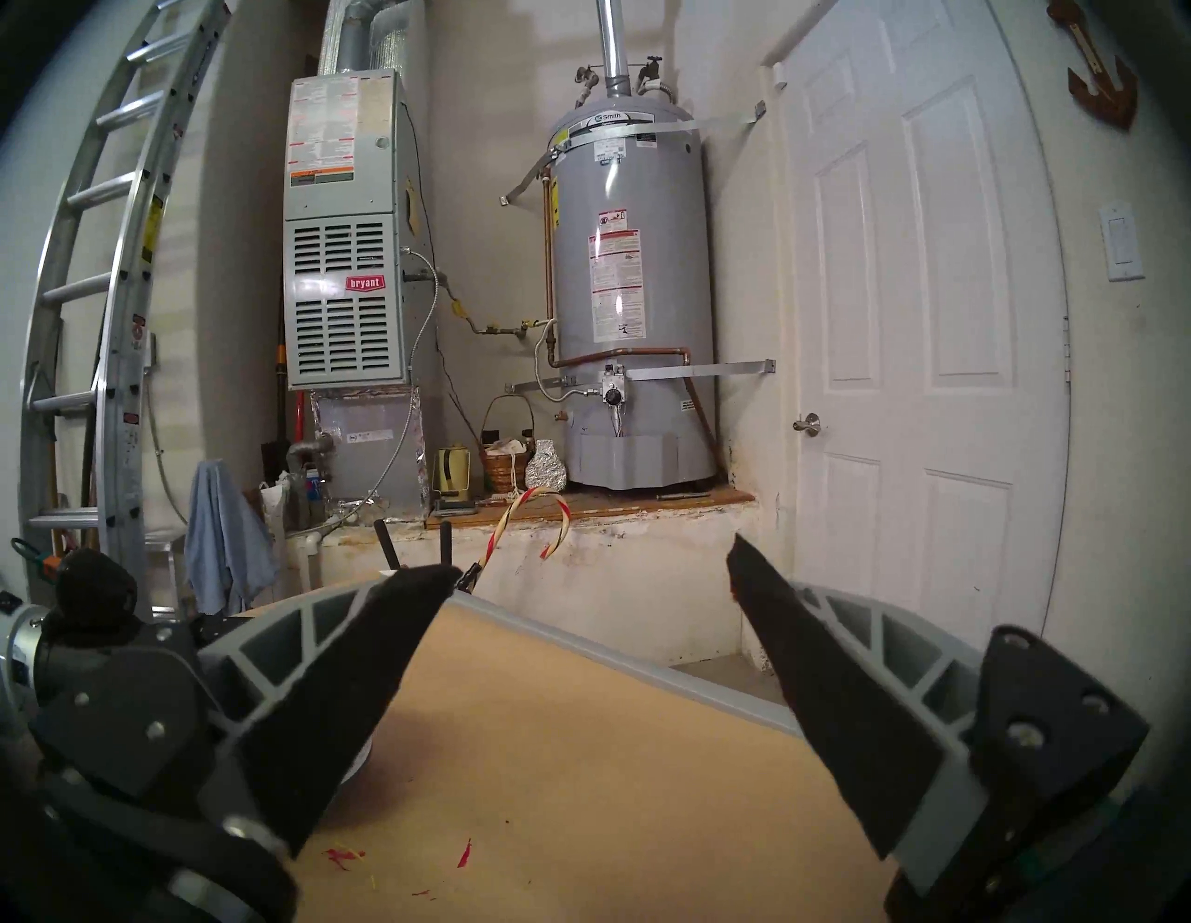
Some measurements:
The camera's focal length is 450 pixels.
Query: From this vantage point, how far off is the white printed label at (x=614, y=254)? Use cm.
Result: 155.4
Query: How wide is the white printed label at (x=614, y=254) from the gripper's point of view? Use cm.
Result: 18.4
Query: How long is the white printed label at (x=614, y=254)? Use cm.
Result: 38.3
